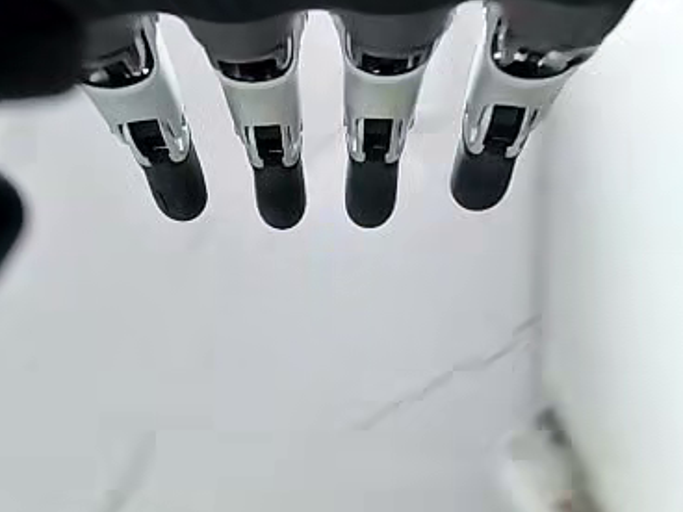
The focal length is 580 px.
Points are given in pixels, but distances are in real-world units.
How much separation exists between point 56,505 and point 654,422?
0.64 m

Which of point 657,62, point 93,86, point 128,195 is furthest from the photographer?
point 128,195

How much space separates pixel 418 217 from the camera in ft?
2.24

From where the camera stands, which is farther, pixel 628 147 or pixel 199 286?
pixel 199 286

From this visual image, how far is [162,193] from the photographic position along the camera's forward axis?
0.554ft

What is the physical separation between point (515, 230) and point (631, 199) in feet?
0.80

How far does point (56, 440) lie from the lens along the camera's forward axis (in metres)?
0.68

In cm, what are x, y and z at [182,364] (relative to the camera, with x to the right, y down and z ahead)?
(-18.3, 12.5, 66.5)

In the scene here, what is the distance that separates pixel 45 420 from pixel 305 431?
0.30 m

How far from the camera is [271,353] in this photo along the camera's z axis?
66.6 centimetres

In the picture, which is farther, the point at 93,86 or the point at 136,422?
the point at 136,422

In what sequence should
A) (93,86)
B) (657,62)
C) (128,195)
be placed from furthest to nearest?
(128,195), (657,62), (93,86)

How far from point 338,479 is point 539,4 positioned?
0.67 meters

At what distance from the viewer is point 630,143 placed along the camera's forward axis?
47.5 cm

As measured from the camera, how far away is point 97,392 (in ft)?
2.19

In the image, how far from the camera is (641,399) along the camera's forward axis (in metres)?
0.43

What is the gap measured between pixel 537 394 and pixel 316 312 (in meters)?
0.27

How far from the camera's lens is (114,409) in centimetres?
67.0

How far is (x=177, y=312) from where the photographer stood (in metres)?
0.66

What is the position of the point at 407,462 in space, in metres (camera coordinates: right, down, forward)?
(0.074, 0.235, 0.675)

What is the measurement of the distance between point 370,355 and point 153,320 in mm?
252

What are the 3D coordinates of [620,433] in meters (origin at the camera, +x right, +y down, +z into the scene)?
(0.217, 0.138, 0.475)

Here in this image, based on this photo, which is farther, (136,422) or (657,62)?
(136,422)
